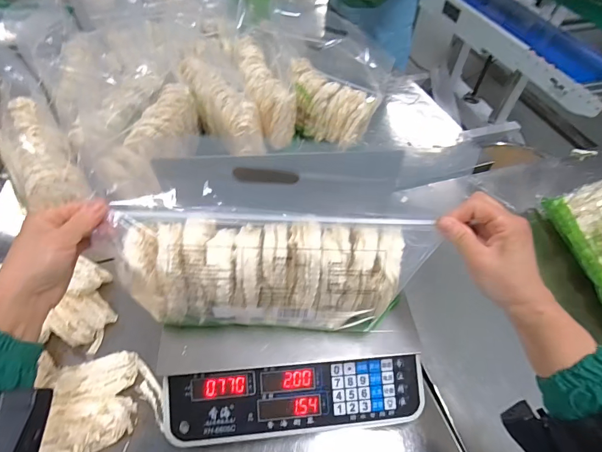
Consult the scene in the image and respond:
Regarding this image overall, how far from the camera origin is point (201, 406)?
18.06 inches

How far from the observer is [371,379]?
0.47 m

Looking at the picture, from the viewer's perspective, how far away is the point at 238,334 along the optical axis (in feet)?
1.49

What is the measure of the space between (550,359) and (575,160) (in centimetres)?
78.6

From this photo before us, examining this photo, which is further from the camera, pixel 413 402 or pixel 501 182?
pixel 501 182

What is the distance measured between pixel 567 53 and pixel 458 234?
1640 millimetres

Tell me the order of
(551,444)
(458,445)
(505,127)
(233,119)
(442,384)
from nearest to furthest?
(551,444) → (458,445) → (442,384) → (233,119) → (505,127)

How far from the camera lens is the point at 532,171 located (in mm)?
871

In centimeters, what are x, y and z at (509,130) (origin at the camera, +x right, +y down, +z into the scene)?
(113.1, -51.9, 191.1)

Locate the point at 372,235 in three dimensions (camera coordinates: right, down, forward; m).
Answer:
(0.078, 0.011, 0.385)

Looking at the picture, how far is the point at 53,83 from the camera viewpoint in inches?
29.07

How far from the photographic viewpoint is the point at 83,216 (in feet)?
1.13

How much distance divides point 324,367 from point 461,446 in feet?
0.77

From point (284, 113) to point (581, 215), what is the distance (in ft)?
2.01

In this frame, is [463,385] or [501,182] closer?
[463,385]

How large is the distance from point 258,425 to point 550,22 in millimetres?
1919

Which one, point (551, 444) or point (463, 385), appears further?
point (463, 385)

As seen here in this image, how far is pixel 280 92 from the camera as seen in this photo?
74.7cm

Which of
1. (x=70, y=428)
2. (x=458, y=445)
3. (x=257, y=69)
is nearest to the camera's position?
(x=70, y=428)

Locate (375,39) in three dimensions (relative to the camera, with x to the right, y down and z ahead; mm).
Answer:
(269, -670, 1270)

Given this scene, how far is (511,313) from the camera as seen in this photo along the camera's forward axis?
1.069 ft

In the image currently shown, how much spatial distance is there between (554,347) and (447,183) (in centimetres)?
54.4

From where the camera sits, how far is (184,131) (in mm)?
748
